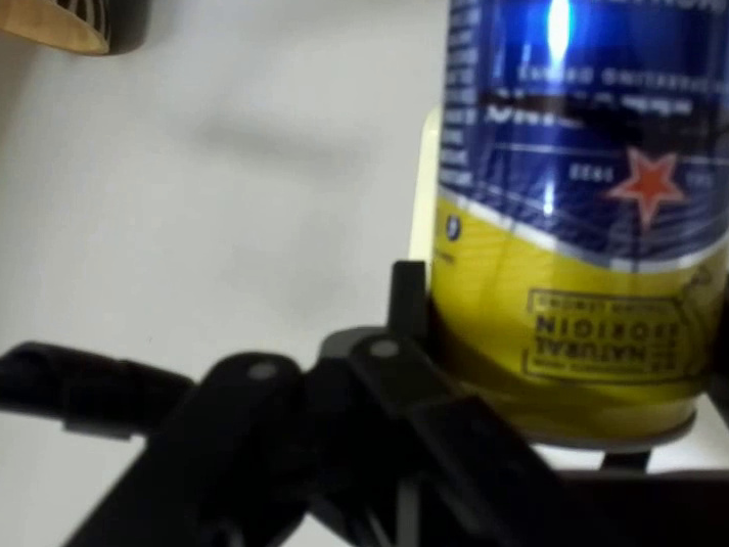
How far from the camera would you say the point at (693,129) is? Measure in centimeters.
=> 12.3 centimetres
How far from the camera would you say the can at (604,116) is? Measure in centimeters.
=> 12.2 centimetres
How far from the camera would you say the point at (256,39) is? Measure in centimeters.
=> 85.3 centimetres
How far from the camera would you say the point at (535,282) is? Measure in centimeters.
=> 12.9 centimetres
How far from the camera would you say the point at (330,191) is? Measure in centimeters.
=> 75.0 centimetres
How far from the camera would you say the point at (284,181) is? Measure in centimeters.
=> 79.6 centimetres
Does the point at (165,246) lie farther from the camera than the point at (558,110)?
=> yes
